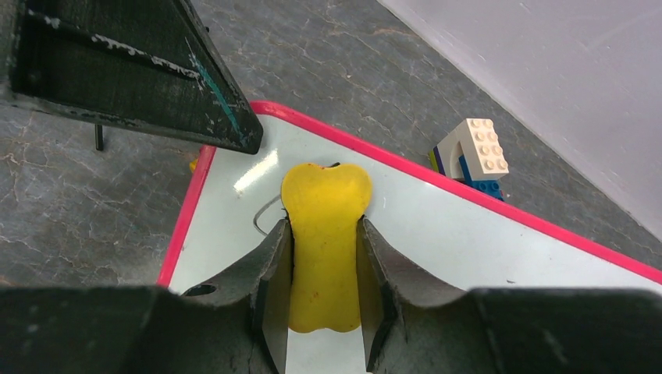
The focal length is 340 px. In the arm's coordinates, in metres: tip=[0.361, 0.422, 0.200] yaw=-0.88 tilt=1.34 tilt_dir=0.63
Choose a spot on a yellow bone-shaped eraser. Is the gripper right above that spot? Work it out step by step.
Yellow bone-shaped eraser: pixel (325, 192)
Spot straight below the gripper: (325, 225)
Gap right in the image ≈ -0.005 m
Gap up in the image ≈ 0.008 m
Image right, in the arm's axes = (cos(yaw), sin(yaw)) = (cos(-0.88), sin(-0.88)) = (0.637, -0.771)
Image up, in the arm's axes = (-sin(yaw), cos(yaw)) = (0.771, 0.637)
Move = gap right × image right + gap up × image up = -0.005 × (0.637, -0.771) + 0.008 × (0.771, 0.637) = (0.003, 0.009) m
Target = tip + move = (0.361, 0.422) + (0.003, 0.009) = (0.364, 0.431) m
Length of the move = √(0.003² + 0.009²) = 0.009 m
Lined up (within 0.02 m)? 0.009 < 0.02, so yes
